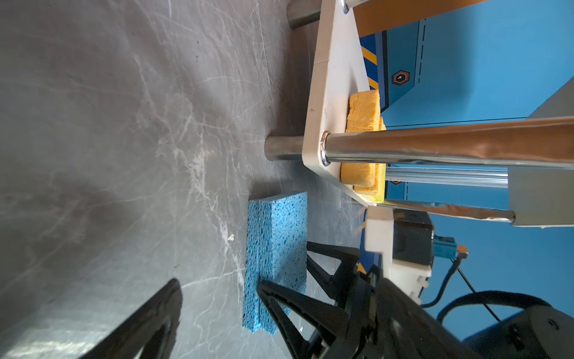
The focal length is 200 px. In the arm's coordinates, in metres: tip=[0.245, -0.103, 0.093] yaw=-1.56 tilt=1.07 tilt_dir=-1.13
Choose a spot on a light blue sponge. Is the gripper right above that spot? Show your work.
Light blue sponge: pixel (278, 213)
Where the gripper would land: (172, 251)
Offset right in the image: about 0.083 m
Offset up in the image: about 0.009 m
Image right, in the arm's axes = (cos(yaw), sin(yaw)) = (cos(-1.56), sin(-1.56)) = (0.011, -1.000)
Image up, in the arm's axes = (-sin(yaw), cos(yaw)) = (1.000, 0.011)
Move = offset right * image right + offset up * image up = 0.083 * (0.011, -1.000) + 0.009 * (1.000, 0.011) = (0.010, -0.083) m
Goal = tip + move = (0.245, -0.103) + (0.010, -0.083) = (0.255, -0.186) m
Length of the move = sqrt(0.010^2 + (-0.083)^2) = 0.084 m
Lined up (within 0.02 m)? 0.084 >= 0.02, so no
